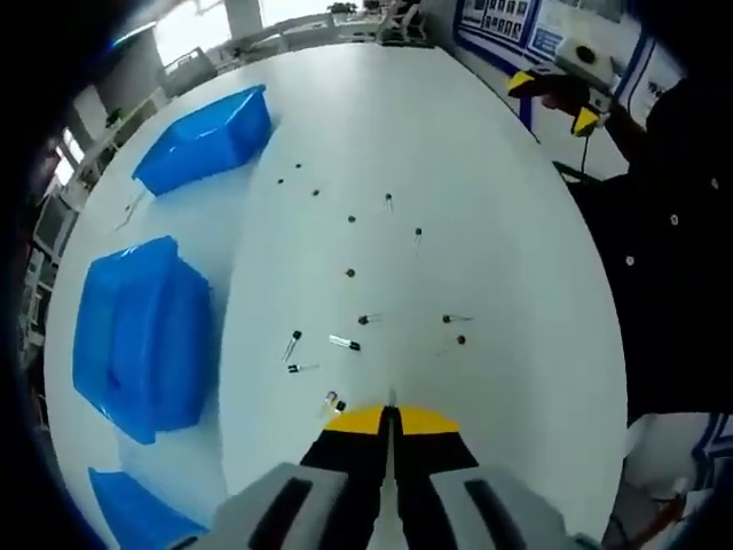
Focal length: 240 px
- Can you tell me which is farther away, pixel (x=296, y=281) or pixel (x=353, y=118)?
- Pixel (x=353, y=118)
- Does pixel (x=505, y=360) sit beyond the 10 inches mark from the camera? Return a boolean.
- False
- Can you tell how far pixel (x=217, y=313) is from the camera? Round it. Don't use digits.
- Five inches
